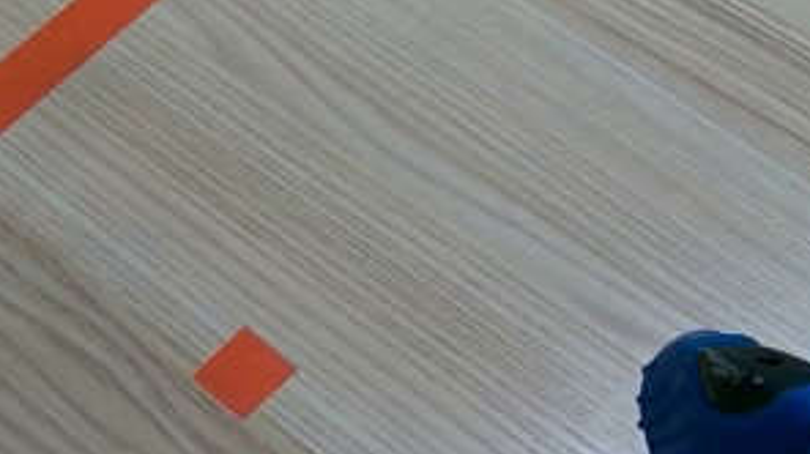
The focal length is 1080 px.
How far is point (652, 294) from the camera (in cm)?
29.8
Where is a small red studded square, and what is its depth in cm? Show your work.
Position in the image: (242, 376)
Edges: (218, 400), (270, 347)
Apparent size = √((270 - 218)² + (400 - 347)²) = 74 px
Physical size ≈ 2.0 cm
Depth = focal length × physical size / apparent size = 1080 × 2.0 / 74 = 29.2 cm
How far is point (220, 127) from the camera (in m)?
0.320
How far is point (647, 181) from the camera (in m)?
0.314
